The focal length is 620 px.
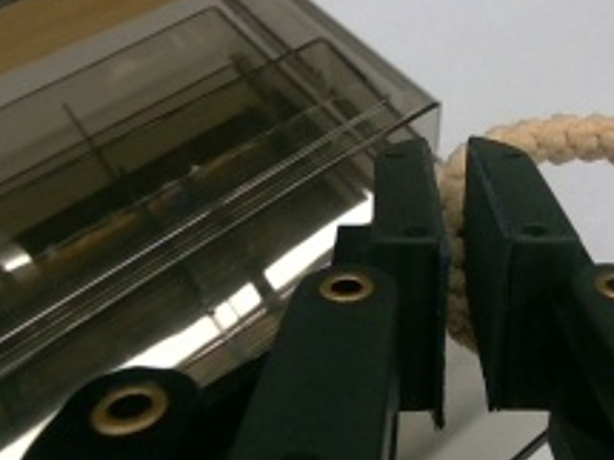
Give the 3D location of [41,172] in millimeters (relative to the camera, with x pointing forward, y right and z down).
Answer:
(265, -105, -23)

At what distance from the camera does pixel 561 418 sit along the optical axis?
0.078 metres

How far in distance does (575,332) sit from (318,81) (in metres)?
0.160

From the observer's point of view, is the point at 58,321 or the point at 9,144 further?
the point at 9,144

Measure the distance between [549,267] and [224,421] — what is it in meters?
0.045

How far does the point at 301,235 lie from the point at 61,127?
13.2cm

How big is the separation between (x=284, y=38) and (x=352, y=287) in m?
0.164

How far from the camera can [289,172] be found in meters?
0.167

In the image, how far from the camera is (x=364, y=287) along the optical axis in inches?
3.04

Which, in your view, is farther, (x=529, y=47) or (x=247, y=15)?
(x=529, y=47)

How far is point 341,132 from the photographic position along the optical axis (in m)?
0.172

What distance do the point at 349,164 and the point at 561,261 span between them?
0.323 feet

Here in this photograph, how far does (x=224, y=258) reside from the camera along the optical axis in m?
0.168

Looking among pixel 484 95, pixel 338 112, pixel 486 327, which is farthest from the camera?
pixel 484 95

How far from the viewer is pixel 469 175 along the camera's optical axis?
106mm

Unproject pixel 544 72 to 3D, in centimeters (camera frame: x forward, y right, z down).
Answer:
(31.6, 12.7, -8.5)

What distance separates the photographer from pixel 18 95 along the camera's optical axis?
24.8 centimetres

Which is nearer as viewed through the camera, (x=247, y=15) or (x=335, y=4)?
(x=247, y=15)

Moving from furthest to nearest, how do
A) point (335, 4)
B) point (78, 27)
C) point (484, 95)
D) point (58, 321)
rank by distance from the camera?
point (335, 4) > point (484, 95) > point (78, 27) > point (58, 321)

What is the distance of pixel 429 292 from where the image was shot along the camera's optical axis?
0.274 feet

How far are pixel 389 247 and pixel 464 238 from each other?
29 mm

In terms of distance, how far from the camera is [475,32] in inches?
13.38

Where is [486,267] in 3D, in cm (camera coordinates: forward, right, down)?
(8.9, 2.7, 0.5)
